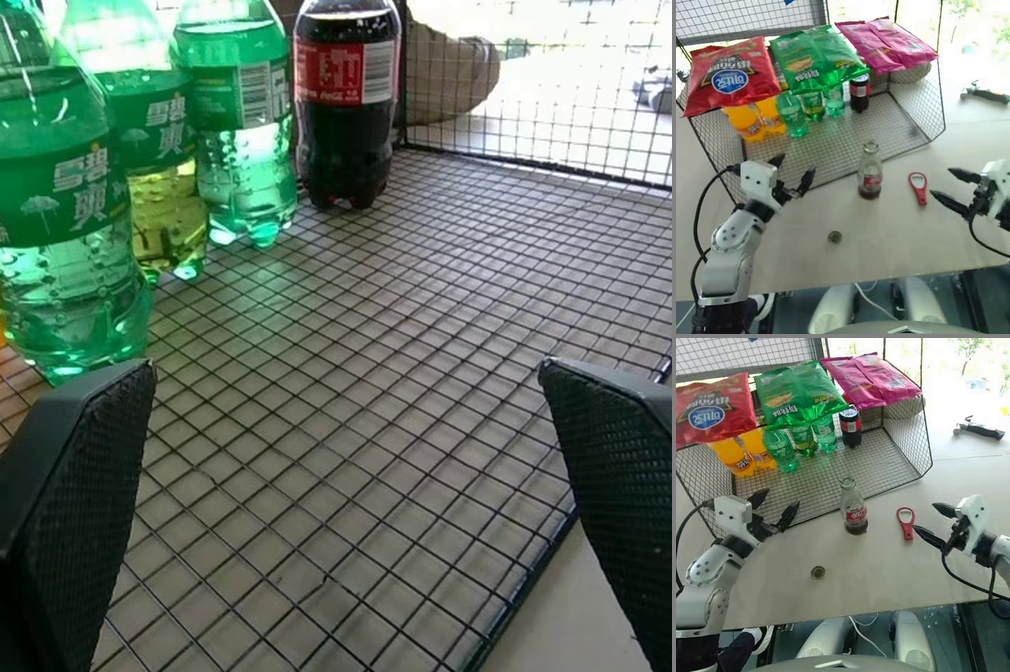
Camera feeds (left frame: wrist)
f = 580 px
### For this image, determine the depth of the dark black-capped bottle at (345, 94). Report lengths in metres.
About 0.337 m.

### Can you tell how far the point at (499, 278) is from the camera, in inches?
Roughly 12.1 in from the viewpoint.

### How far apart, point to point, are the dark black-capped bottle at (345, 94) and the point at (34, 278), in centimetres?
Around 21.3 cm.

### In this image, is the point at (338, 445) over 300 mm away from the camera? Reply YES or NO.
NO

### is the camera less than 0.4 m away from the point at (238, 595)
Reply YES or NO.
YES

